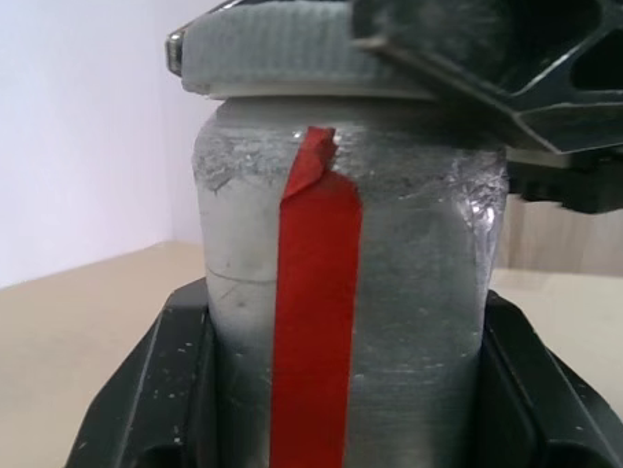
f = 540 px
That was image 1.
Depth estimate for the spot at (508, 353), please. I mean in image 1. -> About 0.070 metres.
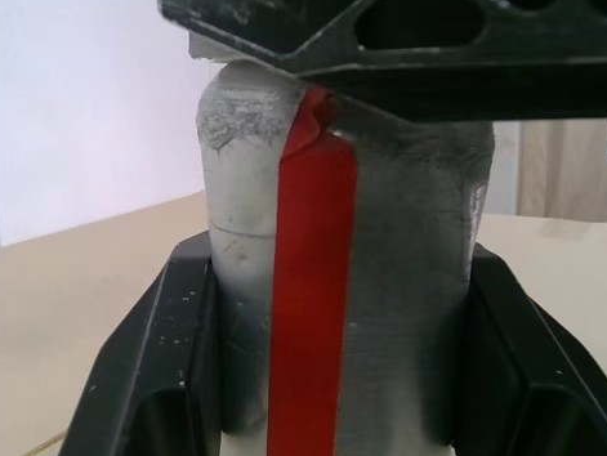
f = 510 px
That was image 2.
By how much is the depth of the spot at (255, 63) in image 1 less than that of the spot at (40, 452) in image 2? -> 0.190 metres.
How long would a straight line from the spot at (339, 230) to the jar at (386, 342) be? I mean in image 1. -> About 0.015 metres.
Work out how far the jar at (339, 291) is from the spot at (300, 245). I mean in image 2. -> About 0.008 metres.
